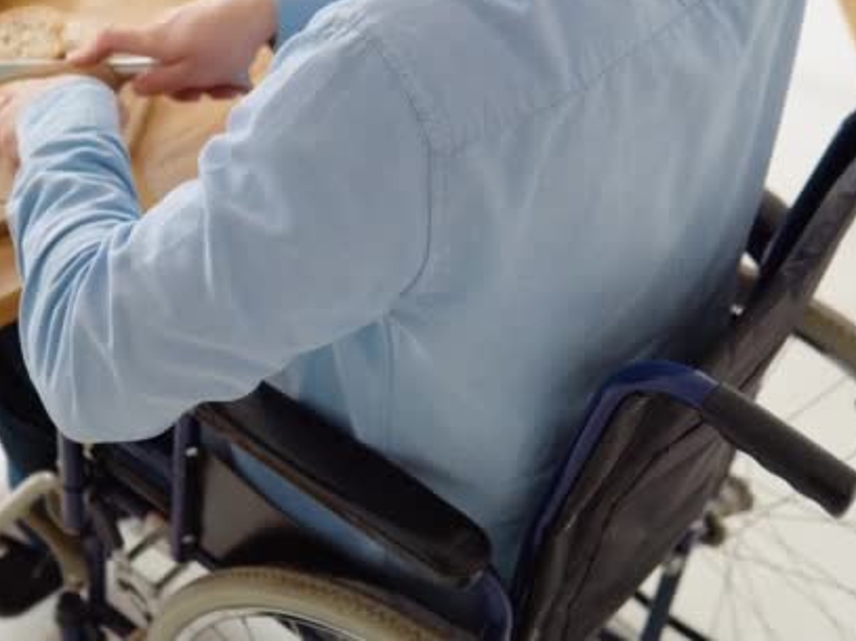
The kitchen knife is how far from the camera in feet?
=> 6.7 feet
From the camera's point of view, is the wheelchair armrest or the bread slice at 24,34 farther away?
=> The bread slice
